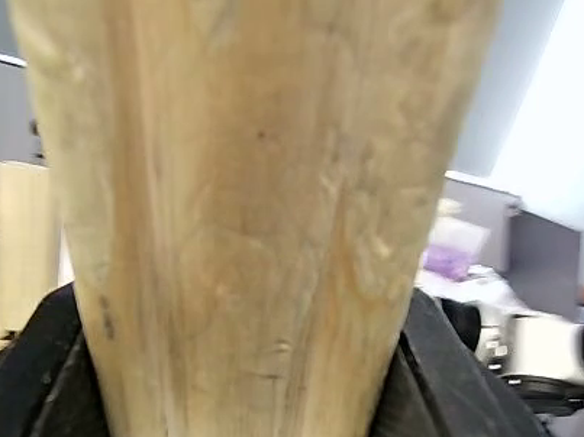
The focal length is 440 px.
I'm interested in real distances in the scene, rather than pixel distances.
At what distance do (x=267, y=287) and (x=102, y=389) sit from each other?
0.03m

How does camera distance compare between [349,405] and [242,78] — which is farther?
[349,405]

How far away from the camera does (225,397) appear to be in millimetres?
60

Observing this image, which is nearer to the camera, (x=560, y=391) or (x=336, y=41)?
(x=336, y=41)

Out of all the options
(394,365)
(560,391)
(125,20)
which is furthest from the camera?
(560,391)

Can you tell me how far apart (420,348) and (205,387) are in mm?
31

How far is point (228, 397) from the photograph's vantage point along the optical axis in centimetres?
6.0

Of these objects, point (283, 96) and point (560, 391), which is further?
point (560, 391)

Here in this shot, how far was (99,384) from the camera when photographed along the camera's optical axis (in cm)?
6.2

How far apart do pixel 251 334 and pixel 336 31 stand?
3.7 centimetres

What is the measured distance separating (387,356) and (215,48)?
46mm

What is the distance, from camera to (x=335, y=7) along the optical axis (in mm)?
42

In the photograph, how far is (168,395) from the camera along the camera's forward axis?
0.197ft

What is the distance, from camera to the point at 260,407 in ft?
0.20

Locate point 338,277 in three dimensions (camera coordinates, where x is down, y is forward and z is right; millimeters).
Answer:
(7, 55, 6)

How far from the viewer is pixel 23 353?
0.184 ft

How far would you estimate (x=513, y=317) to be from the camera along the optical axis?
429mm

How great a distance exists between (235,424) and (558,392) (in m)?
0.44

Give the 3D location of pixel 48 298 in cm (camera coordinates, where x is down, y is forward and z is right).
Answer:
(1.3, 6.9, -4.1)

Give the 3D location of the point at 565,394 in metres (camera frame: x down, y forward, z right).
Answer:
(0.156, 0.408, 0.240)

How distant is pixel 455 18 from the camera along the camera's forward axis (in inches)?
1.74

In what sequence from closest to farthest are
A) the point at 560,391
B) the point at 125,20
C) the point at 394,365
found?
the point at 125,20 < the point at 394,365 < the point at 560,391
